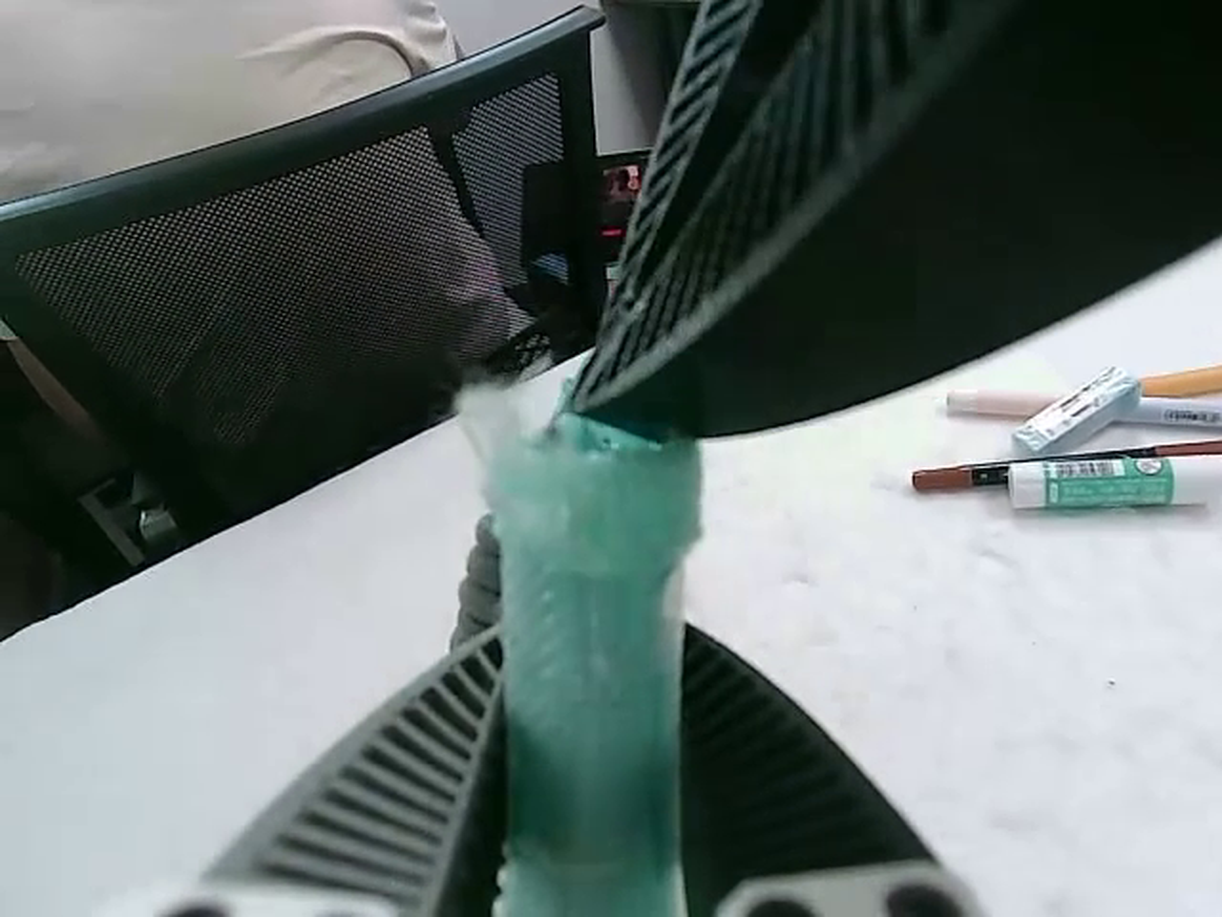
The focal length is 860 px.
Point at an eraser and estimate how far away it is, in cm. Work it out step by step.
Pixel: (1110, 396)
Endpoints: (1024, 452), (1135, 377)
Size in pixels = sqrt((1135 - 1024)^2 + (452 - 377)^2) = 134 px
True size ≈ 6.3 cm
Distance from the camera = focal length * true size / size in pixels = 860 * 6.3 / 134 = 40.4 cm
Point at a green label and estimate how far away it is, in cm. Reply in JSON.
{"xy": [1117, 482], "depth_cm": 35.7}
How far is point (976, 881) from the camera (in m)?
0.26
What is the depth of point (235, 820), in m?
0.35
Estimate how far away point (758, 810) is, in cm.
9.2
